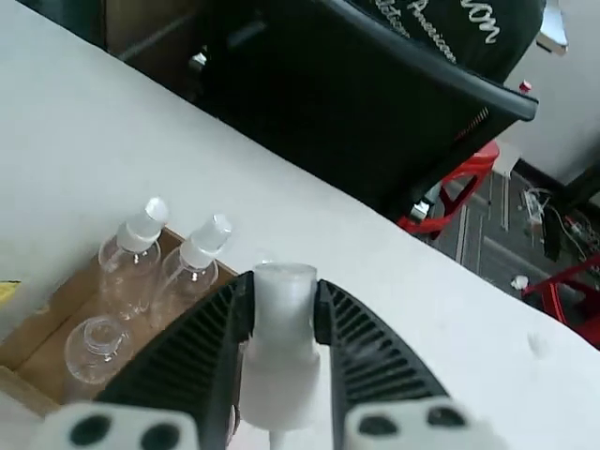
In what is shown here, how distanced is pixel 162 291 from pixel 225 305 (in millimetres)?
231

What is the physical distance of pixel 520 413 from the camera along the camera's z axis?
1.444 ft

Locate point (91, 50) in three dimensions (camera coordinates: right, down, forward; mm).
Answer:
(-272, -221, 534)

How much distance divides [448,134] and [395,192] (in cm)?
18.3

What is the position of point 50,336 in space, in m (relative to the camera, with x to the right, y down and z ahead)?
(-0.197, 0.085, 0.325)

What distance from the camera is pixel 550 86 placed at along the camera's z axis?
183.5 centimetres

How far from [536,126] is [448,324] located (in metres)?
1.84

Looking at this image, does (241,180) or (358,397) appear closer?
(358,397)

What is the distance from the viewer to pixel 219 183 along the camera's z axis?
18.93 inches

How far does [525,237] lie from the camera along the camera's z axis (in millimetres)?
1825

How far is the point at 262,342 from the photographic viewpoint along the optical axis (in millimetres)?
134

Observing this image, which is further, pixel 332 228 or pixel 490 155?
pixel 490 155

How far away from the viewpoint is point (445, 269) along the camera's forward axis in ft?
1.72

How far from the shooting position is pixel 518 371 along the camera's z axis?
18.57 inches

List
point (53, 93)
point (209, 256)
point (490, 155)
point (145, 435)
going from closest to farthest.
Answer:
point (145, 435)
point (209, 256)
point (53, 93)
point (490, 155)

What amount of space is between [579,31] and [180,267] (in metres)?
1.96

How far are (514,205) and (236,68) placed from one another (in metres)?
1.68

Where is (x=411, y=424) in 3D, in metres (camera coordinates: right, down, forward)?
(0.019, 0.035, 0.075)

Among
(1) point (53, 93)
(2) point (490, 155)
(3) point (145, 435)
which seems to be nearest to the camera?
(3) point (145, 435)

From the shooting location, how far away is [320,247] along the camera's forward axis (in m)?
0.48

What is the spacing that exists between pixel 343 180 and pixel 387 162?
0.09m

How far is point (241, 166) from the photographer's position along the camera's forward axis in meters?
0.51

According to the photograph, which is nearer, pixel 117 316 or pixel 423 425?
pixel 423 425
